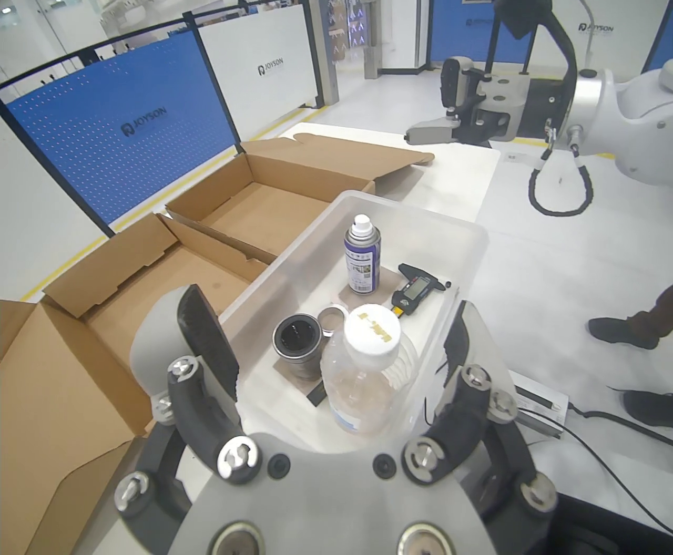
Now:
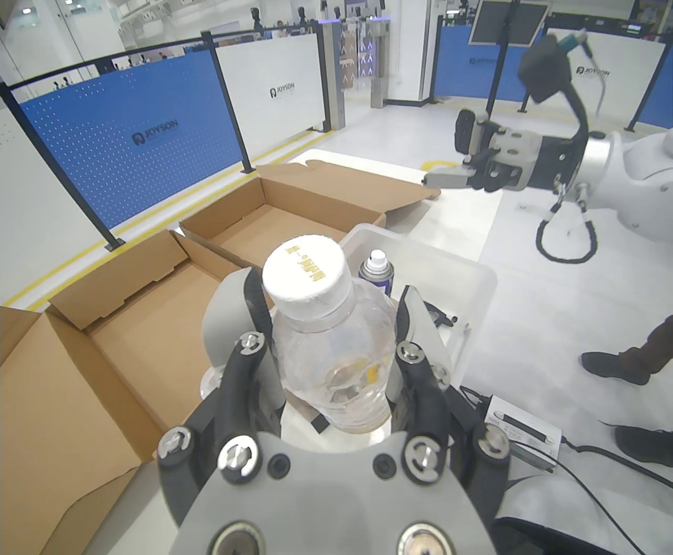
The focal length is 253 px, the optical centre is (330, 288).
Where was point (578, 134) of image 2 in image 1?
[567, 74]
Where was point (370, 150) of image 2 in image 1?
[366, 123]
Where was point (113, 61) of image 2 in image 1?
[97, 51]
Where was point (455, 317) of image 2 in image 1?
[449, 282]
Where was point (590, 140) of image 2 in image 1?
[579, 78]
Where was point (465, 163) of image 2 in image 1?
[448, 114]
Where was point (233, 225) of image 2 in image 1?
[222, 206]
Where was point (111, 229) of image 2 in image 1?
[110, 224]
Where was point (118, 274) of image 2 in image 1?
[109, 260]
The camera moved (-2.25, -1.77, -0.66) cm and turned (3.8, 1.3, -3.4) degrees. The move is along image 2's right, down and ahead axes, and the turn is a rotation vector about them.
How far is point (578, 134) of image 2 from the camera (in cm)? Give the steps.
Match in image 1: (567, 74)
Lens distortion: too large to triangulate
Estimated depth ≈ 22.8 cm
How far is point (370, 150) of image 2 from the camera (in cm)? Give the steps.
Match in image 1: (366, 123)
Lens distortion: small
Corrected for the turn = (366, 123) rotated by (-3.8, -1.3, 3.4) degrees = (368, 149)
Parallax in x = 368 - 370 = -2 px, too small to triangulate
Estimated depth ≈ 272.1 cm
